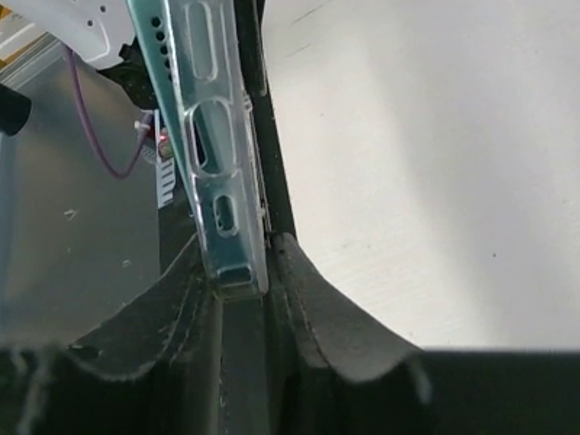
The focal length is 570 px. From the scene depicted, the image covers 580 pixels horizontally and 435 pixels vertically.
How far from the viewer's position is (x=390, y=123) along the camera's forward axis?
0.488 metres

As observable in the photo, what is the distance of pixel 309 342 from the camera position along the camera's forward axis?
80mm

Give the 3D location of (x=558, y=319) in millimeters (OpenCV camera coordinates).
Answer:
(169, 64, 371)

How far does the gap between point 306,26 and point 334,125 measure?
0.428ft

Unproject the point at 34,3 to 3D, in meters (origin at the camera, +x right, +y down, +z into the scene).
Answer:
(-0.218, -0.182, 0.454)

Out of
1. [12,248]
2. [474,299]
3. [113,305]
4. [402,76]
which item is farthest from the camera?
[12,248]

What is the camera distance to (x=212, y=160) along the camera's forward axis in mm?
95

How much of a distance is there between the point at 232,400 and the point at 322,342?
0.430 meters

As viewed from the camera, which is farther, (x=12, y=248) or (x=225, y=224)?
(x=12, y=248)

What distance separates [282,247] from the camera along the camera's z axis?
5.11 inches

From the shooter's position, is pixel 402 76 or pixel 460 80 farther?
pixel 402 76

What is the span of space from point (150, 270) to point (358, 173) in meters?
0.244

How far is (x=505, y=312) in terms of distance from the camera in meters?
0.390

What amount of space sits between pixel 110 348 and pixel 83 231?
0.634 m

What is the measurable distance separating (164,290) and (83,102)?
0.717m

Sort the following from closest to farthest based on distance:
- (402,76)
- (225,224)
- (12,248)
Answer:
(225,224) < (402,76) < (12,248)

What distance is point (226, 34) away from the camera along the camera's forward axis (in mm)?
87

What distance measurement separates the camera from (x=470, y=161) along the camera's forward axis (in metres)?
0.439

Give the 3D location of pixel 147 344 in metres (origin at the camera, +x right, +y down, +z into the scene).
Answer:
(-0.020, 0.017, 0.077)

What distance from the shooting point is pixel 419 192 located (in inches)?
17.87

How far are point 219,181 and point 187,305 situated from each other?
0.84 inches

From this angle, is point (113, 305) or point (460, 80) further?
point (113, 305)

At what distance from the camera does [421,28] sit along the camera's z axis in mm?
502
